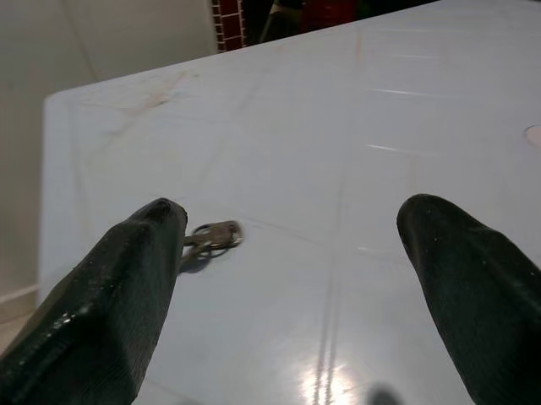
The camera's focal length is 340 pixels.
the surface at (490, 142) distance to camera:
27.8cm
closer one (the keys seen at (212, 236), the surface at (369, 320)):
the surface at (369, 320)
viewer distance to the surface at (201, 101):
38.0cm
